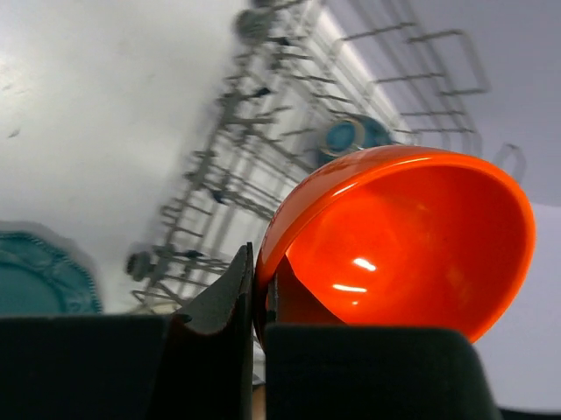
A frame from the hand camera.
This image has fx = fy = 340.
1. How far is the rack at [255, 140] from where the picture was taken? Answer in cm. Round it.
Roughly 49 centimeters from the viewpoint.
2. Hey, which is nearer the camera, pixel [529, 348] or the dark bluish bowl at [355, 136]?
The dark bluish bowl at [355, 136], by the look of it.
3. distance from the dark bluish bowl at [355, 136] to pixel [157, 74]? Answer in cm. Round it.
approx 26 centimeters
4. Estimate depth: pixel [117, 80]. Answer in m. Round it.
The depth is 0.36 meters.
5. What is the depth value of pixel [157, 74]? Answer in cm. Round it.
39 centimeters.
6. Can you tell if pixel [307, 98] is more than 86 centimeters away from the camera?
nope
